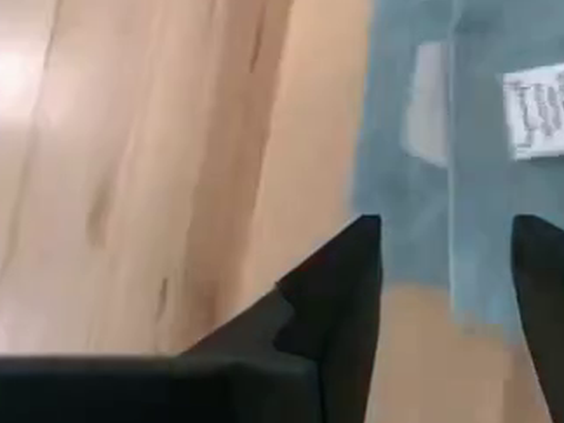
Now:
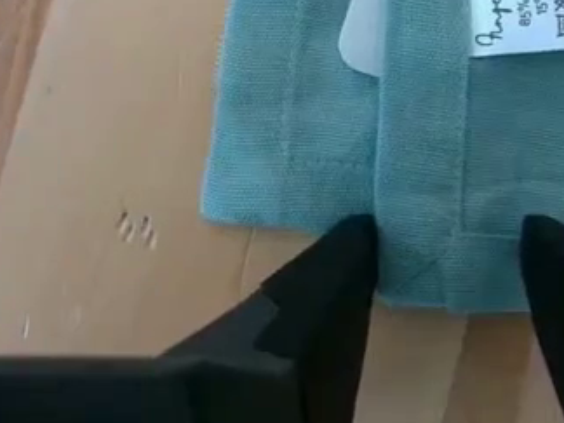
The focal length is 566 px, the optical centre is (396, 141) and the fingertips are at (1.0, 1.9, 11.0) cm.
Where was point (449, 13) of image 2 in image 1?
[494, 128]
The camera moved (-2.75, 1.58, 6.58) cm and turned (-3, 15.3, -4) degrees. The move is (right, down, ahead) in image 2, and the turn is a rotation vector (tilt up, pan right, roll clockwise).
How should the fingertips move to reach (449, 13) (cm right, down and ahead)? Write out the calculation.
Same point in image 1: (494, 128)
Lens distortion: small
With the camera's turn undone = (494, 128) rotated by (3, -15.3, 4) degrees = (344, 100)
Disparity in x = 344 - 449 = -105 px
Pixels from centre = 344 - 396 = -52 px
Depth = (focal length * move right - pixels from centre * move ahead) / disparity = (566 * (-2.75) - (-52) * 6.58) / (-105) = (-1556.5 - (-342.16)) / (-105) = -1214.34 / (-105) = 11.6 cm
Right of the camera = (x - centre x) * depth / focal length = (449 - 396) * 11.6 / 566 = 1.1 cm
Down from the camera = (y - centre y) * depth / focal length = (13 - 141) * 11.6 / 566 = -2.6 cm
Offset = (right, down, depth) - fingertips = (1.1, -2.6, 11.6) - (1.0, 1.9, 11.0) = (0.1, -4.5, 0.6) cm
Between the fingers? no
